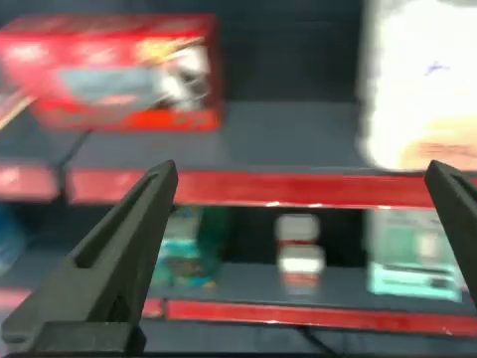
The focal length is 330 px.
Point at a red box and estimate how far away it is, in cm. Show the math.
Pixel: (116, 71)
Edge pixels: (3, 72), (219, 72)
Size in pixels = 219 - 3 = 216 px
Physical size ≈ 24.3 cm
Distance from the camera = focal length * physical size / size in pixels = 330 * 24.3 / 216 = 37.1 cm
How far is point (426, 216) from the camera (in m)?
0.652
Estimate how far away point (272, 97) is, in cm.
46.3
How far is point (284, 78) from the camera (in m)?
0.493
